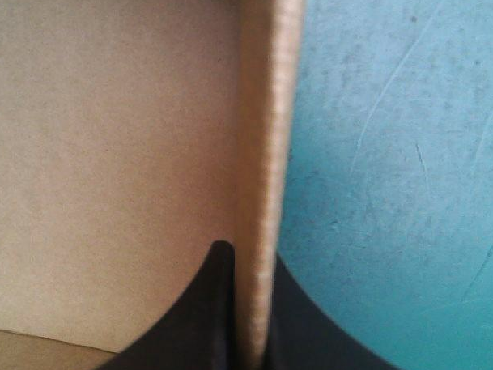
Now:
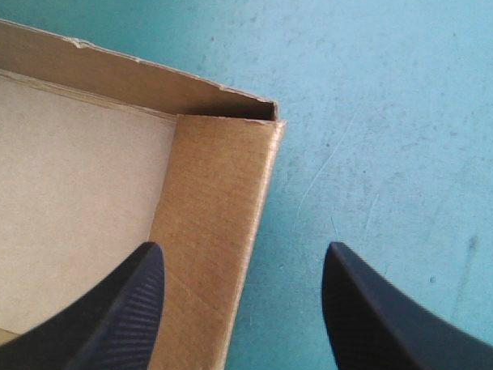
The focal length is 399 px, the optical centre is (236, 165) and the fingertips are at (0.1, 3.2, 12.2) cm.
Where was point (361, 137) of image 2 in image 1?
out of view
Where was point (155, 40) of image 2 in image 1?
out of view
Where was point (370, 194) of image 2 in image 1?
[485, 101]
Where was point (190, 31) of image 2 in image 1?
out of view
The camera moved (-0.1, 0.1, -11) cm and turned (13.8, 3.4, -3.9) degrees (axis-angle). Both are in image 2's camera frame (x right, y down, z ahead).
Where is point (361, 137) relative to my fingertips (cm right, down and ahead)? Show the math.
Match in image 1: out of view, so can't triangulate
Estimated depth ≈ 28.8 cm
Right of the camera = (x - centre x) × depth / focal length = (361 - 236) × 28.8 / 399 = 9.0 cm
Down from the camera = (y - centre y) × depth / focal length = (137 - 165) × 28.8 / 399 = -2.0 cm
Offset = (right, down, depth) - fingertips = (9.0, -2.0, 28.8) - (0.1, 3.2, 12.2) = (8.9, -5.2, 16.6) cm
Between the fingers? no
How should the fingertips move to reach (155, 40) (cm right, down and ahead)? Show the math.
Match in image 1: out of view, so can't triangulate
Estimated depth ≈ 29.4 cm
Right of the camera = (x - centre x) × depth / focal length = (155 - 236) × 29.4 / 399 = -6.0 cm
Down from the camera = (y - centre y) × depth / focal length = (40 - 165) × 29.4 / 399 = -9.2 cm
Offset = (right, down, depth) - fingertips = (-6.0, -9.2, 29.4) - (0.1, 3.2, 12.2) = (-6.1, -12.4, 17.2) cm
Between the fingers? no
